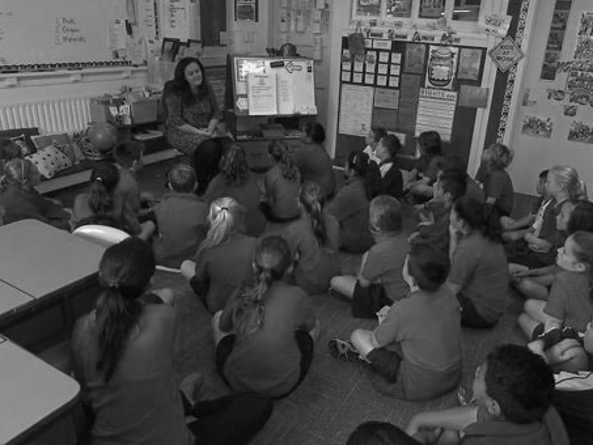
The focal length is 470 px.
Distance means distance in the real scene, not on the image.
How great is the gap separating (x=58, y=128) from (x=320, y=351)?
3.33 metres

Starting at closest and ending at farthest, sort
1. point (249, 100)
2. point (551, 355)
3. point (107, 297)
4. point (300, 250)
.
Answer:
point (107, 297) < point (551, 355) < point (300, 250) < point (249, 100)

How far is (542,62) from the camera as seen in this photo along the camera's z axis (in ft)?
14.4

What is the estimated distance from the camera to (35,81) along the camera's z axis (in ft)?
13.8

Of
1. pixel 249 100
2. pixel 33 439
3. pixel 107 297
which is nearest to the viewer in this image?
pixel 33 439

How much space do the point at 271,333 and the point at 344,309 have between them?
99 centimetres

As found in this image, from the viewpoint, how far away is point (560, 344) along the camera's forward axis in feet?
6.01

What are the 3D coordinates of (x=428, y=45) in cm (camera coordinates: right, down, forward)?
(136, -182, 475)

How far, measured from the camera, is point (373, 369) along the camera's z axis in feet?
7.35

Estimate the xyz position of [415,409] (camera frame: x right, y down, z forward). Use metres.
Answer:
(0.53, 0.82, 2.06)

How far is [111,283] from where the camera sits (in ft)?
4.65

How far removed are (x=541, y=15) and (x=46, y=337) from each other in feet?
15.5

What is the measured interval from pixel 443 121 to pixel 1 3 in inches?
158

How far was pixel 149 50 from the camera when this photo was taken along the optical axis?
16.6 feet

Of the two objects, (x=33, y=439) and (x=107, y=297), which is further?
(x=107, y=297)

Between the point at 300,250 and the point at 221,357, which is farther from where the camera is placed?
the point at 300,250

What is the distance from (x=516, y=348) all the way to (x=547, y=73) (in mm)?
4061

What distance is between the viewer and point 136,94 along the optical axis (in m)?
4.82

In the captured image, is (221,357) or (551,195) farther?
(551,195)

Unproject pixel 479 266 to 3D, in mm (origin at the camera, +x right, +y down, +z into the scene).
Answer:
(945, 226, 2372)

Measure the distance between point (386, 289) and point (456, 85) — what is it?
121 inches

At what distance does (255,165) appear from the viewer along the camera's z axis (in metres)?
5.15

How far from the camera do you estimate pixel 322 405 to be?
2.08 m
